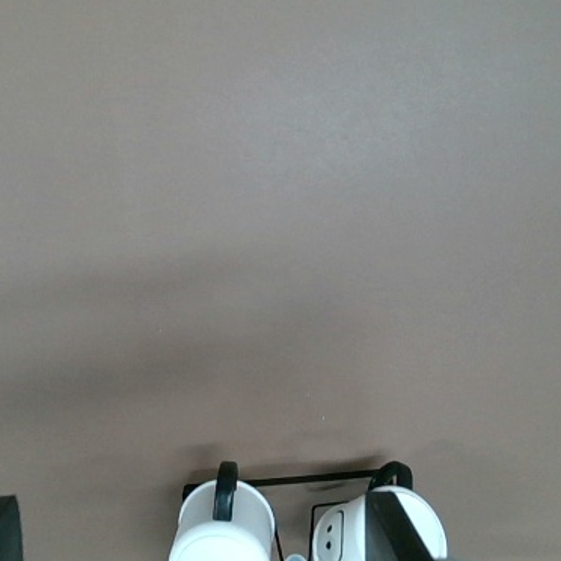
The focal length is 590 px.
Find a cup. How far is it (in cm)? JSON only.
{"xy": [226, 525], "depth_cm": 49.9}
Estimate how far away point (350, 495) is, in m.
0.634
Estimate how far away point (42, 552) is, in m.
0.666
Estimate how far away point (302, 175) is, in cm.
57.1
